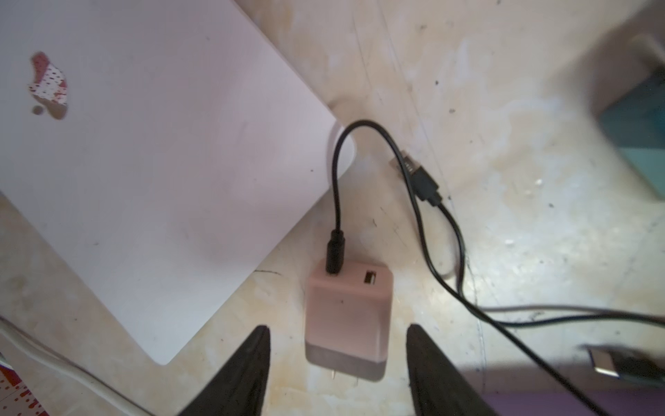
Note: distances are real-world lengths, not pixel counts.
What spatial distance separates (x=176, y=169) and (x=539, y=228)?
6.85 inches

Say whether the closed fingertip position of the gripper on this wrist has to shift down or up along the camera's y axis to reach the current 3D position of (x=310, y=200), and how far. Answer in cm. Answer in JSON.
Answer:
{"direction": "up", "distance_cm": 5.3}

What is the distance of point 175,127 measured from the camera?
116mm

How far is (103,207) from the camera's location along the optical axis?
0.477ft

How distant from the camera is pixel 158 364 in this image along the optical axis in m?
0.199

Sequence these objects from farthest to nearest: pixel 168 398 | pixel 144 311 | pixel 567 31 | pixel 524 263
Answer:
pixel 168 398 > pixel 144 311 > pixel 524 263 > pixel 567 31

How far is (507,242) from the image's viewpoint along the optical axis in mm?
104

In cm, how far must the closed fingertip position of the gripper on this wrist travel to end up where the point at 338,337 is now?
1.1

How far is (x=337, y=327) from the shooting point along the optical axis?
0.104 m

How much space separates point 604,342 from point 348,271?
4.62 inches

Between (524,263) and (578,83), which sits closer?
(578,83)

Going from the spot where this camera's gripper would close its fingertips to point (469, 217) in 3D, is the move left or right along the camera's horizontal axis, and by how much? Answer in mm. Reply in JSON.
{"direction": "right", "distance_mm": 60}

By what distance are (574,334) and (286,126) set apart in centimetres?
15.7

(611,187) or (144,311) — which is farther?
(144,311)

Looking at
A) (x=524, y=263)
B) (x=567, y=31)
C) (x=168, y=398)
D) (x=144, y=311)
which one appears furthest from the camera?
(x=168, y=398)

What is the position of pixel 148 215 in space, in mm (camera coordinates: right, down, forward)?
(-110, 5, 137)

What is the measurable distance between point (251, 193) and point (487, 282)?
0.120 meters

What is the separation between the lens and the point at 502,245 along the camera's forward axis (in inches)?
4.11

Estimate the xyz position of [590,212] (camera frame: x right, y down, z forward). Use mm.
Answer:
(102, 3, 93)

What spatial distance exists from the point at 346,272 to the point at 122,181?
0.138 meters

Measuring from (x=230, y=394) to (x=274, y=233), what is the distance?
65 mm

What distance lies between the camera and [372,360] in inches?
3.99

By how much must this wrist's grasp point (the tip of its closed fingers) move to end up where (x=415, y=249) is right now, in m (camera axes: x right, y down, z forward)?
(0.039, -0.030, 0.020)

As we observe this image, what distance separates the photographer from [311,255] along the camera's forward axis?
0.131 metres

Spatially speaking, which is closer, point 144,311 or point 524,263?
point 524,263

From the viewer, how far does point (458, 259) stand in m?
0.111

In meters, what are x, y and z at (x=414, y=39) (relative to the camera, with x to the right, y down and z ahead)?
(0.032, -0.062, 0.093)
